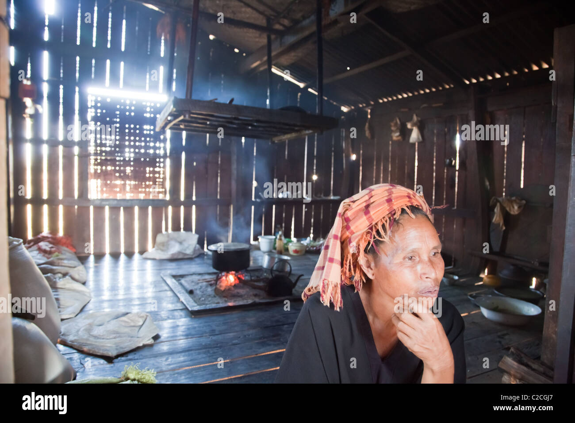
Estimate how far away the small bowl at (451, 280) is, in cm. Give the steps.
Opposite edges: (442, 279), (458, 279)
Physical size ≈ 28.3 cm
Size in the image = 458 - 442 = 16 px
Focal length ≈ 350 px
Distance = focal length * physical size / size in the image = 350 * 28.3 / 16 = 619.1 cm
